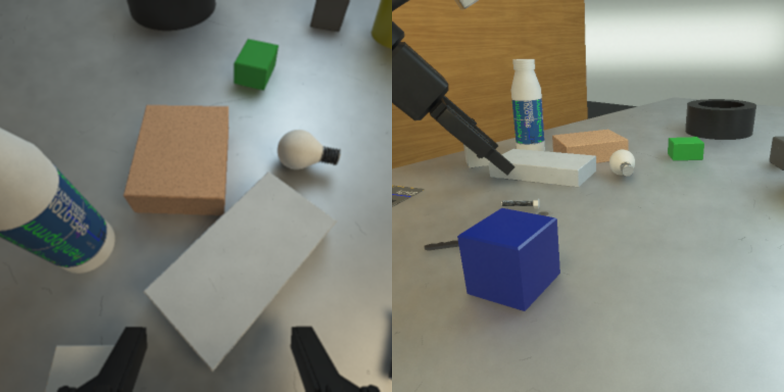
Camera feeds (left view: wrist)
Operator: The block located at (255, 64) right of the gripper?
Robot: Yes
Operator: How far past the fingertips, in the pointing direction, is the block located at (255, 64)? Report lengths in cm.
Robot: Approximately 15.2 cm
